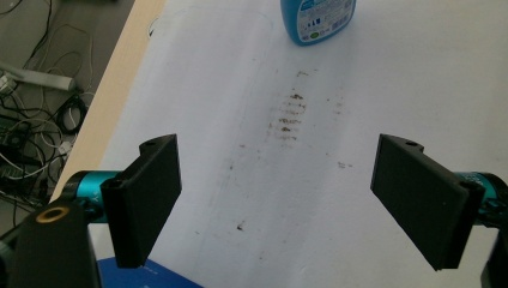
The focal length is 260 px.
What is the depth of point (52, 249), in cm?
5.3
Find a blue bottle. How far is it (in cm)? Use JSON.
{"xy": [316, 18], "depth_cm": 30.4}
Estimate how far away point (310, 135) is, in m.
0.32
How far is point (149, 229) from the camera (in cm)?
8.1
